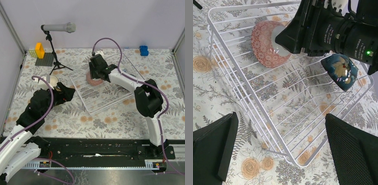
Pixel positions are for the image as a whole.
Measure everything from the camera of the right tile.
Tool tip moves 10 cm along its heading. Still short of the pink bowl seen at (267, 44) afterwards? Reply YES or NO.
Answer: YES
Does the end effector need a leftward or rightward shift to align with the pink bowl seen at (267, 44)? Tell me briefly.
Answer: My answer: left.
